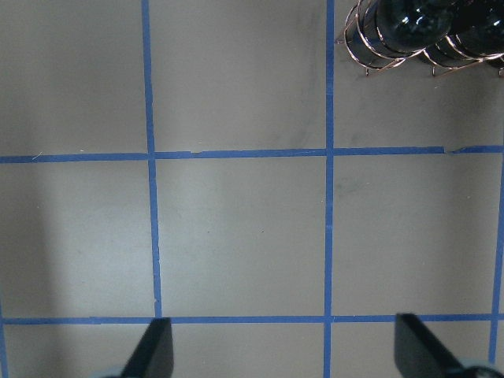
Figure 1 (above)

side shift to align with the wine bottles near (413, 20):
right: 4.9 inches
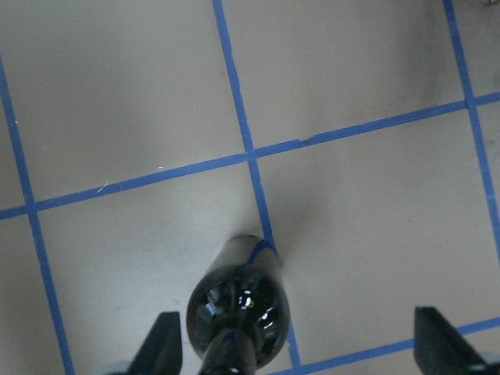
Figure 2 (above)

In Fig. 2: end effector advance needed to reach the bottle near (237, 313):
3.0 inches
